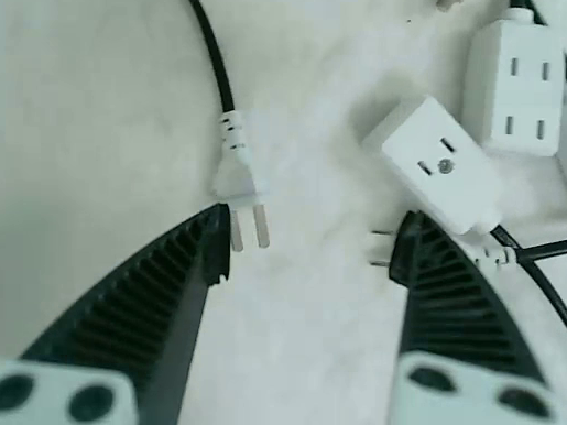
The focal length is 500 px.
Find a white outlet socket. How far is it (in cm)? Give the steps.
Position in the image: (436, 164)
Opposite edges: (389, 112), (497, 224)
Size in pixels = sqrt((497 - 389)^2 + (224 - 112)^2) = 156 px
Actual size: about 5.8 cm
Depth = focal length * actual size / size in pixels = 500 * 5.8 / 156 = 18.6 cm
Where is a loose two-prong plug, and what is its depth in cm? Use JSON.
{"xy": [236, 185], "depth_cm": 19.4}
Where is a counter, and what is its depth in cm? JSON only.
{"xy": [32, 138], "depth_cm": 19.0}
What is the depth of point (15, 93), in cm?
19.0
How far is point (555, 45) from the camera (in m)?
0.18
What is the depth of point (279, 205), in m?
0.20
